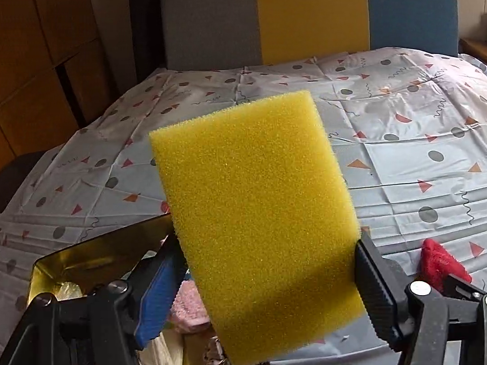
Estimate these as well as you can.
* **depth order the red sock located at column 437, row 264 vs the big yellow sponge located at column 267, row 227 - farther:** red sock
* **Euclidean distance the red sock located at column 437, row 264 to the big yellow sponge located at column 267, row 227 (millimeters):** 265
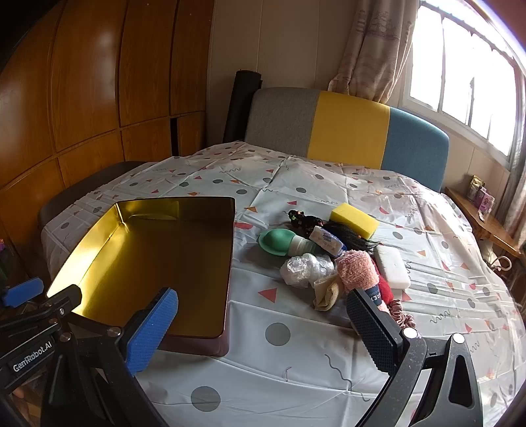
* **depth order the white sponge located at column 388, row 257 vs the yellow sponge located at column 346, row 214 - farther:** yellow sponge
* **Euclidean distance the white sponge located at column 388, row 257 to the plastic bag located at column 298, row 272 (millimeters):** 202
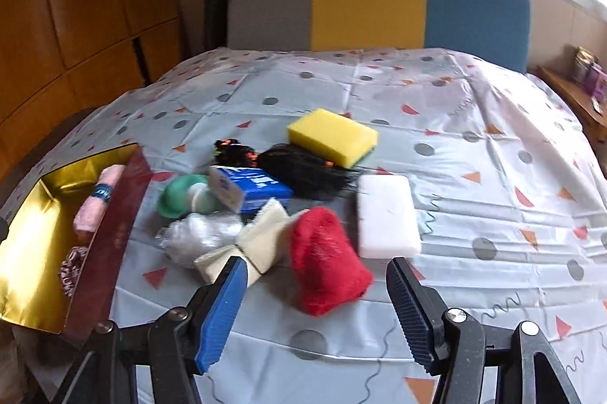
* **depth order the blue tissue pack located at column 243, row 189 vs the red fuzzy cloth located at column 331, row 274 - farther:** blue tissue pack
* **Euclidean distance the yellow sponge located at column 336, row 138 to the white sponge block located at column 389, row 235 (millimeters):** 145
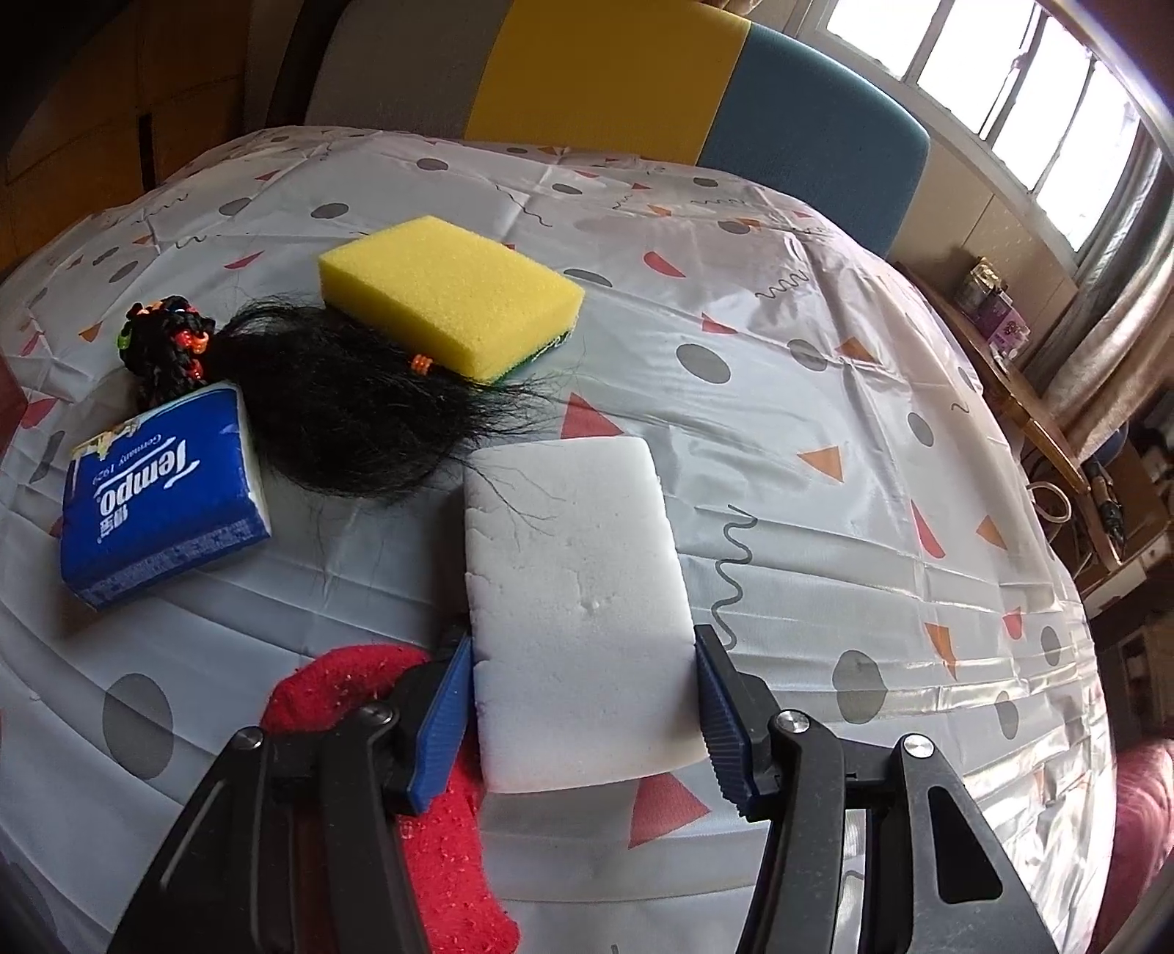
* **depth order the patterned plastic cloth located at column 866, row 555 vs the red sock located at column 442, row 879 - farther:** patterned plastic cloth
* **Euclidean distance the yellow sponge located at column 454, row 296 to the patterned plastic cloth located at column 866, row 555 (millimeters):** 206
